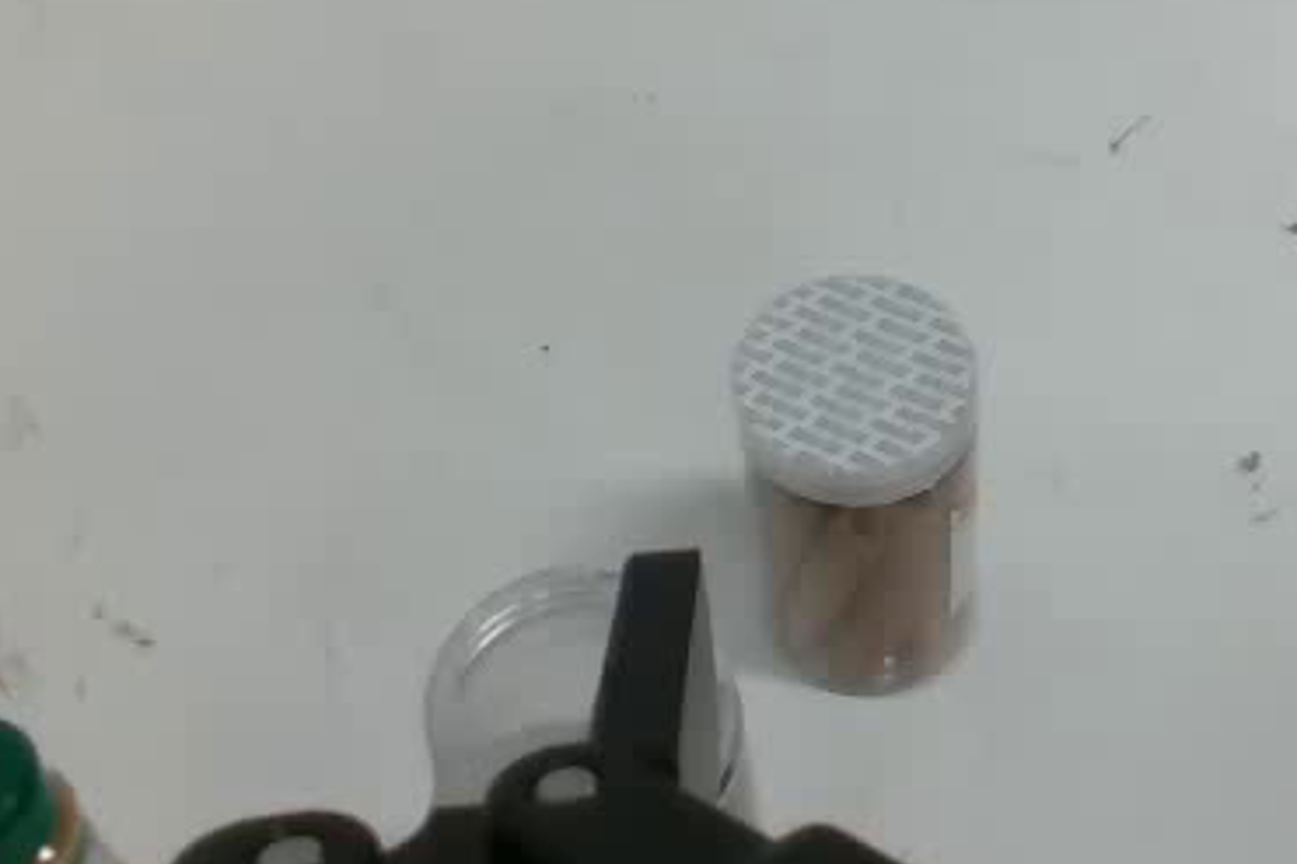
(1) Planning a pinch grasp: is the white patterned lid near [854, 372] narrower than the 0.036 m finger gap?
Solution: no
(2) At what distance from the camera does the white patterned lid near [854, 372] appear? Use a full sentence.
Solution: Relative to the camera, the white patterned lid near [854, 372] sits at a depth of 0.544 m.
